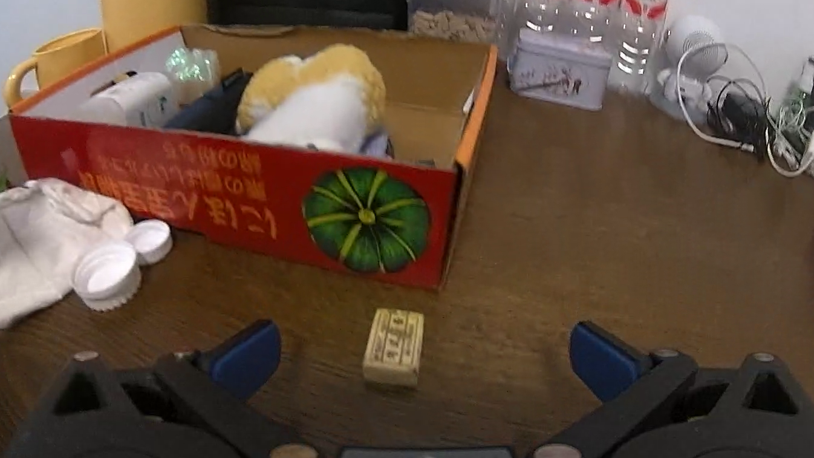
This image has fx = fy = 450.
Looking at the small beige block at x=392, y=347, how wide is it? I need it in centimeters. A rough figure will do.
About 2 cm.
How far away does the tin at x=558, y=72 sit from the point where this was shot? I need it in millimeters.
That's 451 mm.
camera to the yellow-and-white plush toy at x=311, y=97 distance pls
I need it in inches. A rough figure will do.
The depth is 9 in.
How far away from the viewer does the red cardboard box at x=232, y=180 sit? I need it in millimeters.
203 mm from the camera.
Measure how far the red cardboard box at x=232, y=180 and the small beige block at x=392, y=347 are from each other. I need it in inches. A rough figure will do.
That's roughly 4 in.
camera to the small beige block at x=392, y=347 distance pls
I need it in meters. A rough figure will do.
Roughly 0.18 m from the viewpoint.
